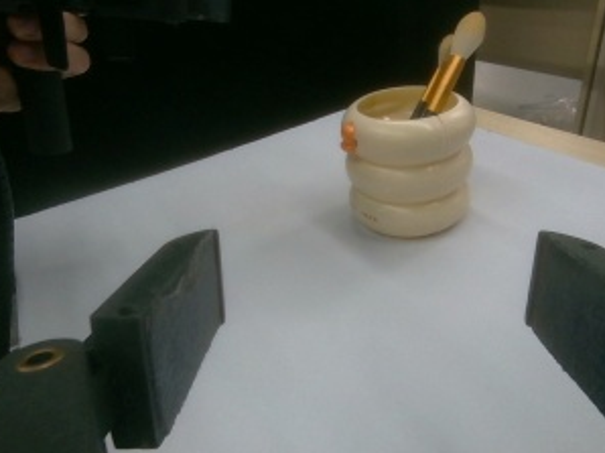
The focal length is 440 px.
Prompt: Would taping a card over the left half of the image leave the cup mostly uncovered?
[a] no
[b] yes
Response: b

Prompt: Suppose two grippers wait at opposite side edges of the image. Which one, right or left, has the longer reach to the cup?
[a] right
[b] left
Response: b

